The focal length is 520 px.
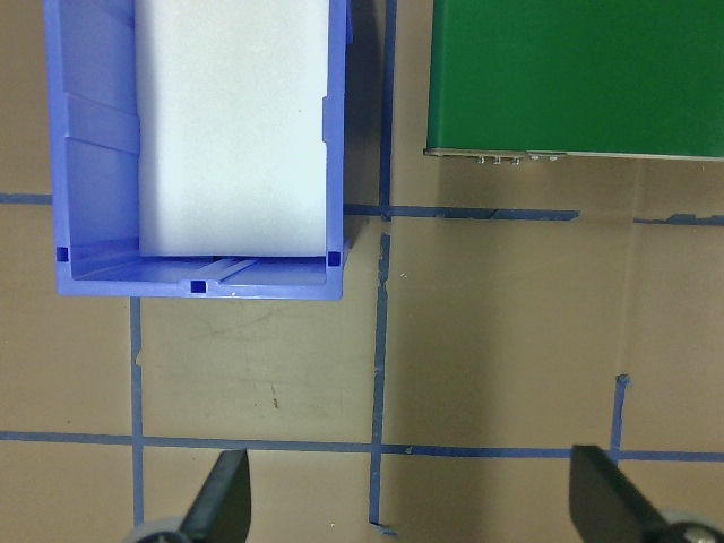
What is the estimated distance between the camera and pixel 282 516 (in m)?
0.531

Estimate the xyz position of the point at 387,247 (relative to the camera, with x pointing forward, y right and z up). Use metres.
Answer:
(0.495, 0.020, 0.024)

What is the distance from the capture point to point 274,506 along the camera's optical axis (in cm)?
53.0

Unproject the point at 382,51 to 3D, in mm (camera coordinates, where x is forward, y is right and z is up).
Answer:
(473, 15, 200)

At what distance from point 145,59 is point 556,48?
33.7 centimetres

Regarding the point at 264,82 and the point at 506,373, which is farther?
the point at 506,373

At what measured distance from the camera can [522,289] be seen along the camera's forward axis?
0.499 metres

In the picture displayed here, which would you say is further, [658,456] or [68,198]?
[658,456]

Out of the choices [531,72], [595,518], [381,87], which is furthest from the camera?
[381,87]

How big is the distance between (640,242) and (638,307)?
62 millimetres

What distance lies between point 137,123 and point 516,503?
50.6cm

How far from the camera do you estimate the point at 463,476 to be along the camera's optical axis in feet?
1.718

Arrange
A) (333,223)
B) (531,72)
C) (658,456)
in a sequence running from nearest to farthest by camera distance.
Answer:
(333,223)
(531,72)
(658,456)

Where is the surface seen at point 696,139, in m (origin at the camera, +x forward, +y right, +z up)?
(0.412, 0.260, 0.105)

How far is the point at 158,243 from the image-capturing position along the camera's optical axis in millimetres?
462

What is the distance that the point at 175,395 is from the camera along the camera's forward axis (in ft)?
1.694

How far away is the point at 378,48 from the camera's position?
473mm

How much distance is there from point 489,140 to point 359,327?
210mm

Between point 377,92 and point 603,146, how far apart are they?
200 millimetres

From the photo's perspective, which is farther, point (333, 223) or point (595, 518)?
point (333, 223)

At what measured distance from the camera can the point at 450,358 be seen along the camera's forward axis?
508mm

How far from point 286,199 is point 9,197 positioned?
0.270 meters

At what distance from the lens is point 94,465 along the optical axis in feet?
1.728
